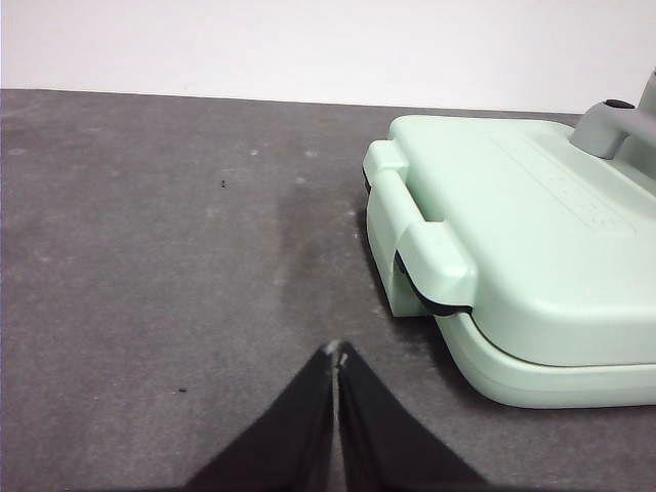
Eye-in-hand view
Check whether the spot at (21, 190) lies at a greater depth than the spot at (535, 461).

yes

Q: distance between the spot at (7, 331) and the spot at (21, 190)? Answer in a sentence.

Between the spot at (7, 331) and the spot at (21, 190), the distance is 0.182 m.

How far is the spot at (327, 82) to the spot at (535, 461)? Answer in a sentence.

Measured in 3D, the distance from the spot at (327, 82) to the spot at (535, 461) is 0.569 m.

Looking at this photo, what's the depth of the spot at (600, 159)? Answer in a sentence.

In camera coordinates, the spot at (600, 159) has a depth of 0.332 m.

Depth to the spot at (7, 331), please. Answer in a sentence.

The range from the camera to the spot at (7, 331) is 0.265 m.

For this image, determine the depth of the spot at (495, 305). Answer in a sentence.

Seen from the camera, the spot at (495, 305) lies at a depth of 0.209 m.

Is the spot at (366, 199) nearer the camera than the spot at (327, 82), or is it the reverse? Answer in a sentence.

Of the spot at (366, 199) and the spot at (327, 82), nearest the camera position is the spot at (366, 199).

